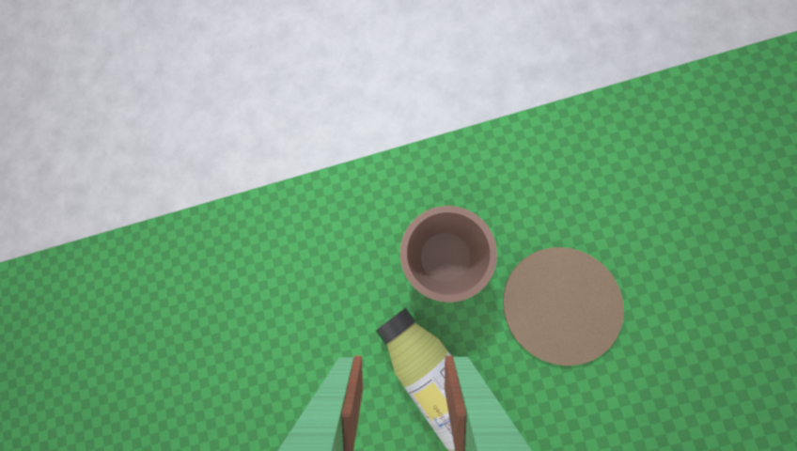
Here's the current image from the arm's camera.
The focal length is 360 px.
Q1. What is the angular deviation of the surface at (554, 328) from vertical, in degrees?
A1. 90

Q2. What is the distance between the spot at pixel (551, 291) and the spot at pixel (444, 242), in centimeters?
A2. 9.5

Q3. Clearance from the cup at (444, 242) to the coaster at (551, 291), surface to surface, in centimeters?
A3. 2.8

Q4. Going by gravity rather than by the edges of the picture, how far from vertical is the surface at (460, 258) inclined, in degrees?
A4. 90

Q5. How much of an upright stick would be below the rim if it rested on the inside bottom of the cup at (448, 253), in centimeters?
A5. 4.6

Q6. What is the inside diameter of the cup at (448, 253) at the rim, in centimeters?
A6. 5.9

